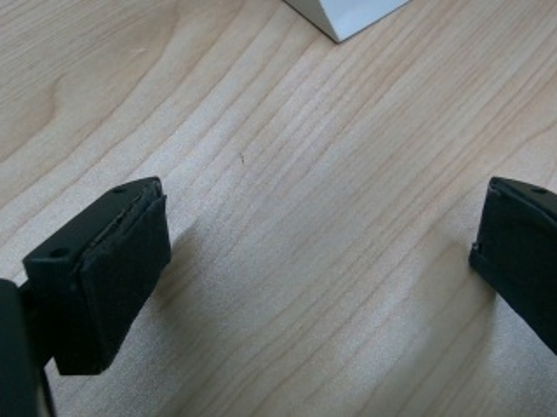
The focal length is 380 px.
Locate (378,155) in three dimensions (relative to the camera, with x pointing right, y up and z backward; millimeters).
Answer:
(30, 16, -112)

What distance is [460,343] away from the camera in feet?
0.29

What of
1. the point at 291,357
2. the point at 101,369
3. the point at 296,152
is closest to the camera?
the point at 101,369

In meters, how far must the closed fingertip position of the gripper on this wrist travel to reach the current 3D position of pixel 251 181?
0.03

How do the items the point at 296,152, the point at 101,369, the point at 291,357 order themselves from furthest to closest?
the point at 296,152, the point at 291,357, the point at 101,369

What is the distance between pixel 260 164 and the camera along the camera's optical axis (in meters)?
0.11

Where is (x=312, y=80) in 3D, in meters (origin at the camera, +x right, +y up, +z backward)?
(0.011, 0.042, -0.124)

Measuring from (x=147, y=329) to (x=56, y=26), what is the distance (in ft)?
0.38

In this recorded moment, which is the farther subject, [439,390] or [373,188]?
[373,188]

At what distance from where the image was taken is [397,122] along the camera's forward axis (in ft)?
0.38

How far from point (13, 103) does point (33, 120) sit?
0.036 ft

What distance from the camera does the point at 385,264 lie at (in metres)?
0.10

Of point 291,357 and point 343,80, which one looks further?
point 343,80

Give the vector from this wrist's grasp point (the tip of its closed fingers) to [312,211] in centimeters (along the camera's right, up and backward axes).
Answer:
(-0.6, 0.1, 0.5)

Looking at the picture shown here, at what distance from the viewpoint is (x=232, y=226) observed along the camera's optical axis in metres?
0.10

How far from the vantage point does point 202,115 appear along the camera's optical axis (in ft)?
0.39

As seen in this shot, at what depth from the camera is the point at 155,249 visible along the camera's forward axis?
8.7cm

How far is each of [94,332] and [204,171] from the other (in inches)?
2.25

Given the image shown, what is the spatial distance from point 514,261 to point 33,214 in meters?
0.12

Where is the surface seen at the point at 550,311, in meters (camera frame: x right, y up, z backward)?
(0.053, -0.020, -0.070)

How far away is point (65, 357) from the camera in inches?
2.64

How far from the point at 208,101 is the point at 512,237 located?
94mm

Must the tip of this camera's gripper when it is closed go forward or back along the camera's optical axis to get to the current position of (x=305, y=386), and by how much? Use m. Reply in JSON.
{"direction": "back", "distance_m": 0.023}

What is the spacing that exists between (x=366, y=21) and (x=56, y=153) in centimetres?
11.1

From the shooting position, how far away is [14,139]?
0.391 ft

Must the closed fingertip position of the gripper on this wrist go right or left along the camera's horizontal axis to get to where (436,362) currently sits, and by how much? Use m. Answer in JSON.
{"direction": "right", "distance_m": 0.023}

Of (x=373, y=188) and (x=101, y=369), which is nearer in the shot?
(x=101, y=369)
